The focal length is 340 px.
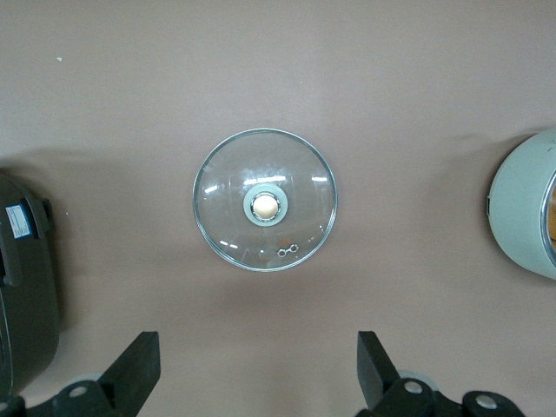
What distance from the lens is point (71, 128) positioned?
538mm

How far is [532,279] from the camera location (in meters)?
0.60

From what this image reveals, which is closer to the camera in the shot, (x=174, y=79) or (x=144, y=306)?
(x=174, y=79)

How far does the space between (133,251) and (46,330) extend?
0.548 feet

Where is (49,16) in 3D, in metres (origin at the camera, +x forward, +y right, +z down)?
(0.515, -0.356, -0.301)

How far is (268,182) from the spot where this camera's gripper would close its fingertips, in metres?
0.41

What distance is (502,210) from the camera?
52.9 cm

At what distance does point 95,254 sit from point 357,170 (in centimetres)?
46.3

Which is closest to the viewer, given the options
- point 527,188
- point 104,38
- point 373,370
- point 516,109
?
point 373,370

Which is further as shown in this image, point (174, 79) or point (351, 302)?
point (351, 302)

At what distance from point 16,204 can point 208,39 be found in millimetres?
371

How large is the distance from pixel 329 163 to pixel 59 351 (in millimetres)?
575

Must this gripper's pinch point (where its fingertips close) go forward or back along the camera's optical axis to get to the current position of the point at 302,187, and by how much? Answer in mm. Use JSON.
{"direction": "forward", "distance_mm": 393}

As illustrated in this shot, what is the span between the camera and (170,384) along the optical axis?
0.60 metres

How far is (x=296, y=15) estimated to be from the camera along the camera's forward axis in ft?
1.72

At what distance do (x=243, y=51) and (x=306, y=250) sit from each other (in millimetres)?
337

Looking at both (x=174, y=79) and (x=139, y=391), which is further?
(x=174, y=79)

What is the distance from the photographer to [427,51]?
53.8 centimetres

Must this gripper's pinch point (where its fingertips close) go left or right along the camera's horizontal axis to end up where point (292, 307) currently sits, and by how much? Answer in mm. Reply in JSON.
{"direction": "right", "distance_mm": 31}

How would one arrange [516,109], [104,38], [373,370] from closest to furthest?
[373,370] → [104,38] → [516,109]

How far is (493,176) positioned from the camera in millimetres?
569

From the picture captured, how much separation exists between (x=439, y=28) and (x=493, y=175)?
258mm

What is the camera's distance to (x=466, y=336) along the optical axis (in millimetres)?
608

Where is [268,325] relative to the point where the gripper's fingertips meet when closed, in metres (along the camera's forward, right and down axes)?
(0.430, -0.011, 0.138)

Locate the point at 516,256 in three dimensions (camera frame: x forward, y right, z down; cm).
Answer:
(53.9, 38.1, 7.2)

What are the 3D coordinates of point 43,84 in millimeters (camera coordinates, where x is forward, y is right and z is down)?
(528, -376, -202)

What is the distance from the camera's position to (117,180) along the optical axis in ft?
1.81
